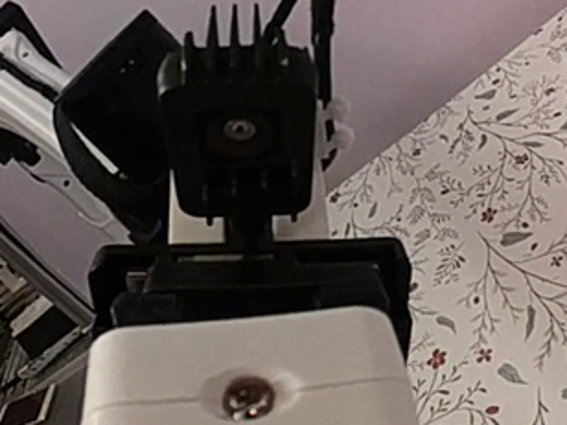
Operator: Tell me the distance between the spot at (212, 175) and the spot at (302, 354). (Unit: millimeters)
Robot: ~101 millimeters
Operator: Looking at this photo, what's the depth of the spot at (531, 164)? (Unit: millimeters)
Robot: Around 615 millimeters.
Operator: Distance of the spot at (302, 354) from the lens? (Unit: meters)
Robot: Estimated at 0.070 meters.
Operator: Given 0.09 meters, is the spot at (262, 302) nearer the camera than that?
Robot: Nope.
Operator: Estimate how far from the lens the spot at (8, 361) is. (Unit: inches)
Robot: 43.9 inches, roughly.
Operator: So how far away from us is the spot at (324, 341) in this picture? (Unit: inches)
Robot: 2.8 inches.
